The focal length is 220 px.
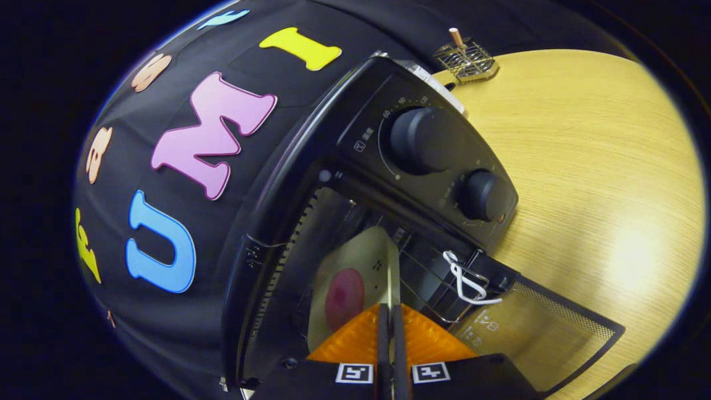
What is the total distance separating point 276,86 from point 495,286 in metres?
0.70

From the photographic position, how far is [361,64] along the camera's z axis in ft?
0.27

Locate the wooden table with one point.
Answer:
(594, 172)

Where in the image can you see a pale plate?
(362, 265)

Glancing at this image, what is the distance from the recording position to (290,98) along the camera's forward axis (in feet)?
1.80

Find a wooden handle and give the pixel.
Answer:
[456,38]

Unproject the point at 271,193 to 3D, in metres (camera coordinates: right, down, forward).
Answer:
(-0.034, -0.003, 0.083)

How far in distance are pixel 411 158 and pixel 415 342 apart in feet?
0.33

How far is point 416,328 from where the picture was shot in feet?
0.31

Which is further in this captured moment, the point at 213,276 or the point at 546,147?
the point at 213,276

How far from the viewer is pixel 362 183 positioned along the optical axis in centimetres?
9.7

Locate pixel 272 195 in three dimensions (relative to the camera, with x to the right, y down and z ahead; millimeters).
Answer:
(-33, -3, 82)

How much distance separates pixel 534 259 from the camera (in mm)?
132

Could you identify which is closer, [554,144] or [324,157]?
[324,157]

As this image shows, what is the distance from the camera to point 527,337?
0.09m

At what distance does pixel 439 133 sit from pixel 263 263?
0.10 meters

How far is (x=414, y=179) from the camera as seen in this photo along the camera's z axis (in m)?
0.10

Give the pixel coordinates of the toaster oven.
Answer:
(330, 191)

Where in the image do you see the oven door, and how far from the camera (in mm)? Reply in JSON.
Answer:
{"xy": [542, 333], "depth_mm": 84}

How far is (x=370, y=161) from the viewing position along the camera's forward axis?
92mm

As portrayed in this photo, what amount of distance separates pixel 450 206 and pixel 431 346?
0.292 feet

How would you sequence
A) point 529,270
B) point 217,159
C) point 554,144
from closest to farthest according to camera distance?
1. point 529,270
2. point 554,144
3. point 217,159
